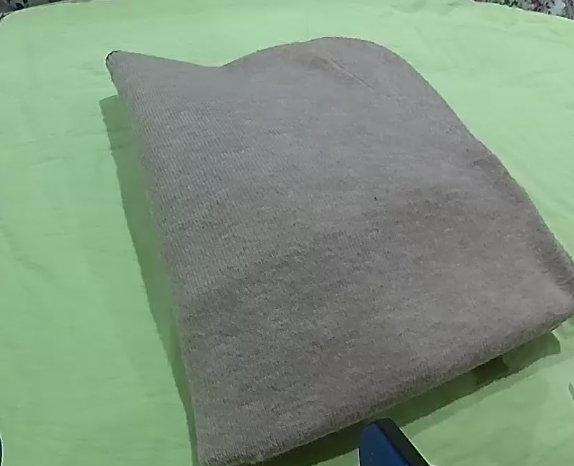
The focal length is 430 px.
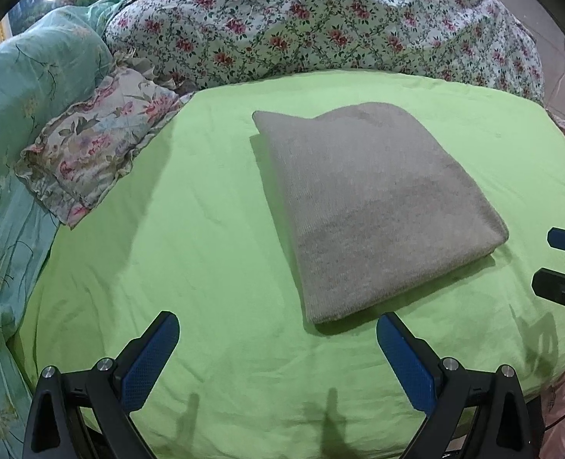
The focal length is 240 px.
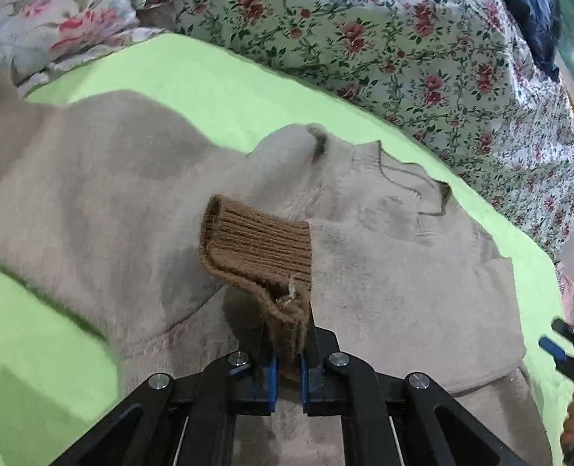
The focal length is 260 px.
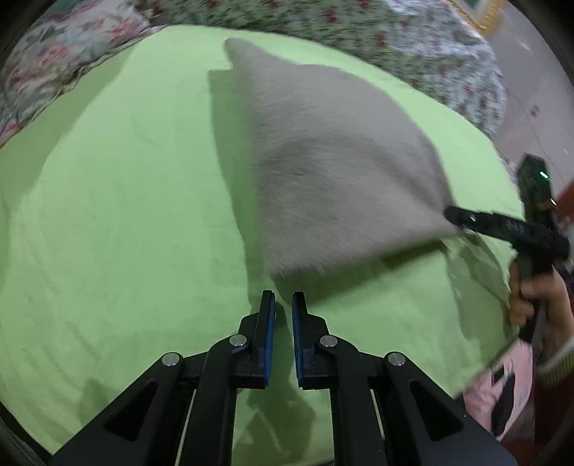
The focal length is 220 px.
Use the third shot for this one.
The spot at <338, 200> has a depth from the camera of 19.1 cm.
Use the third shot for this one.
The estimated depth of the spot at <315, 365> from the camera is 7.8 cm.
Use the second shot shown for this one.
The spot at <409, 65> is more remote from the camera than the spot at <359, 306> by 29.2 cm.
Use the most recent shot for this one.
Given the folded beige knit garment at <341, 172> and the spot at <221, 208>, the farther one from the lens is the spot at <221, 208>.
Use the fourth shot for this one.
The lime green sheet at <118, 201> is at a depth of 13.0 cm.
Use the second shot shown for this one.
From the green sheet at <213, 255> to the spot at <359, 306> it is 16.5 cm.
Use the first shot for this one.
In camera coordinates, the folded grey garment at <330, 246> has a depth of 20.3 cm.
